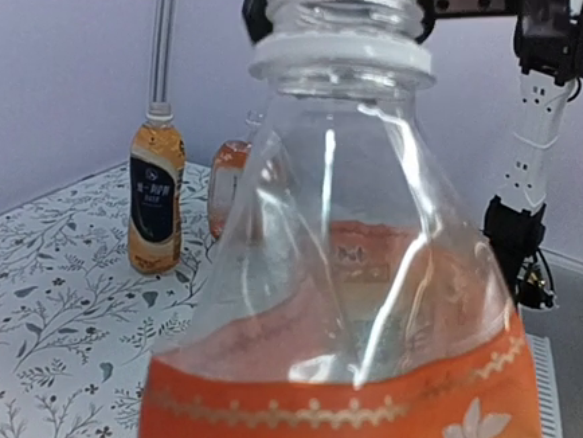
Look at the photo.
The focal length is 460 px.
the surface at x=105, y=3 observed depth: 77 cm
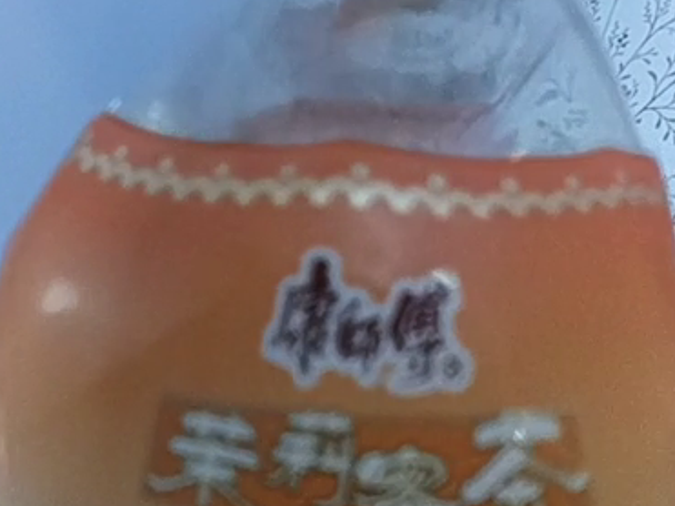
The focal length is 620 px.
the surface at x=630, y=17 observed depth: 41 cm
